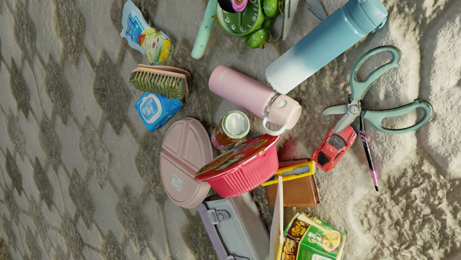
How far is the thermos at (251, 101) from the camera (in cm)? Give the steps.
Edge pixels: (209, 80), (296, 123)
Actual span parallel to the image plane ≈ 20.0 cm
Span in pixels = √((296 - 209)² + (123 - 80)²) = 97 px
Focal length ≈ 330 px
Distance = focal length · actual span / span in pixels = 330 · 20.0 / 97 = 68.0 cm
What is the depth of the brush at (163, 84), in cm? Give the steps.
Edge pixels: (129, 79), (188, 84)
Actual span parallel to the image plane ≈ 14.4 cm
Span in pixels = √((188 - 129)² + (84 - 79)²) = 59 px
Distance = focal length · actual span / span in pixels = 330 · 14.4 / 59 = 80.5 cm
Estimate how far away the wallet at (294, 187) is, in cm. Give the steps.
Edge pixels: (264, 186), (317, 186)
Actual span parallel to the image plane ≈ 11.4 cm
Span in pixels = 317 - 264 = 53 px
Distance = focal length · actual span / span in pixels = 330 · 11.4 / 53 = 71.0 cm
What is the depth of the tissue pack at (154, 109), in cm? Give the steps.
Edge pixels: (147, 130), (179, 99)
Actual span parallel to the image plane ≈ 11.8 cm
Span in pixels = √((179 - 147)² + (130 - 99)²) = 45 px
Distance = focal length · actual span / span in pixels = 330 · 11.8 / 45 = 86.5 cm
